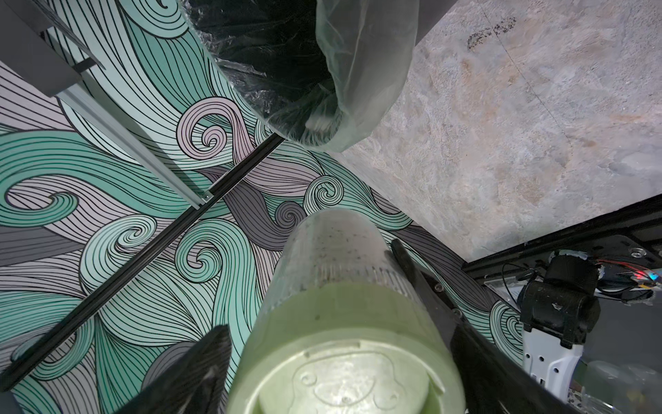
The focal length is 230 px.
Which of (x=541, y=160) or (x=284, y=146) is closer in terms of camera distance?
(x=541, y=160)

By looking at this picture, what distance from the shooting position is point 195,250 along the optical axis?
70.3cm

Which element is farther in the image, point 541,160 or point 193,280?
point 193,280

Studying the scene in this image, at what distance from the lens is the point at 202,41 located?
0.239m

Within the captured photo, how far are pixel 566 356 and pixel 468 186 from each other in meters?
0.277

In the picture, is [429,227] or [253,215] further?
[253,215]

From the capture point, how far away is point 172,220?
70.8 centimetres

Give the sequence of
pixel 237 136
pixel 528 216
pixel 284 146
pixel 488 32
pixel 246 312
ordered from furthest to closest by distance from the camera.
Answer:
pixel 284 146 → pixel 237 136 → pixel 246 312 → pixel 528 216 → pixel 488 32

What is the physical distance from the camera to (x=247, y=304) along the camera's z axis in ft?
2.169

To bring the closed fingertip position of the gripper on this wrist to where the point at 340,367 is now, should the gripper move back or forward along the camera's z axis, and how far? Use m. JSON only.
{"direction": "back", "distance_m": 0.023}

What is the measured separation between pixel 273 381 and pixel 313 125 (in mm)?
213

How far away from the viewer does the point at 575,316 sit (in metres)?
0.321

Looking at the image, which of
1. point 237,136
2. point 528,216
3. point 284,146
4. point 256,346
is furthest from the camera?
point 284,146

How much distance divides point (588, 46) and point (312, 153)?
2.278 ft

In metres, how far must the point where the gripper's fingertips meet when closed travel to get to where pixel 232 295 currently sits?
0.674

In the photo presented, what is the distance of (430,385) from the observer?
0.246 feet

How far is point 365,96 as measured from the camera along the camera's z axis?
5.89 inches

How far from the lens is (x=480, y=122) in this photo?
368mm

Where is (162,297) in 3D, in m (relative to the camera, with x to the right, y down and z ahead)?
(-0.493, 0.245, 0.652)

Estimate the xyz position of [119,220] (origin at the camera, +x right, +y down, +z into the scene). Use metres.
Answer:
(-0.536, 0.036, 0.570)

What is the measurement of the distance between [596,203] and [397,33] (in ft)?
1.335

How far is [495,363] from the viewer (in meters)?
0.072

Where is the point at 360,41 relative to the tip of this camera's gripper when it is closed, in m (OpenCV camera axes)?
(0.012, -0.131, 0.029)

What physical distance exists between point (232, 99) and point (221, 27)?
1.380ft

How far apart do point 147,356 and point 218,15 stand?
0.757 m

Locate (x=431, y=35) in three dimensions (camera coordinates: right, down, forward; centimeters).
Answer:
(13.5, -22.5, 33.2)

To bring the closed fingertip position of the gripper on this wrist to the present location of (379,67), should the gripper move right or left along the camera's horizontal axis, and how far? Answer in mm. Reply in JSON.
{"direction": "right", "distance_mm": 24}
